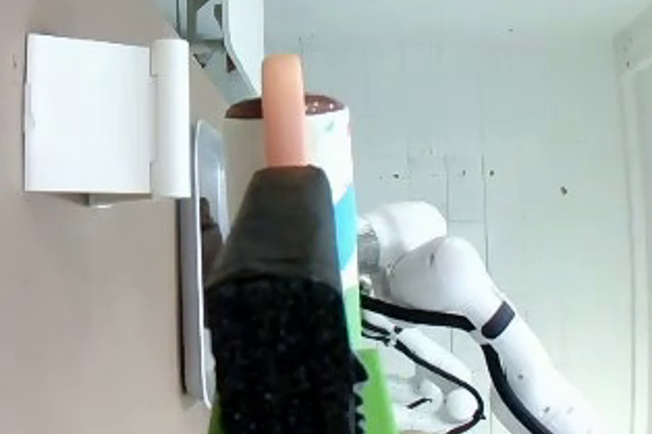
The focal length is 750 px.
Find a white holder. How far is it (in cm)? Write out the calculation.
Position in the image: (106, 102)
Edges: (25, 118), (189, 118)
Span in the image = 189 - 25 = 164 px
True span: about 10.9 cm
Depth = focal length * true span / span in the image = 750 * 10.9 / 164 = 49.8 cm
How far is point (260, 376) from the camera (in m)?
0.096
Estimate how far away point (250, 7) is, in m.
1.732
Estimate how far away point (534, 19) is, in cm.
374.7
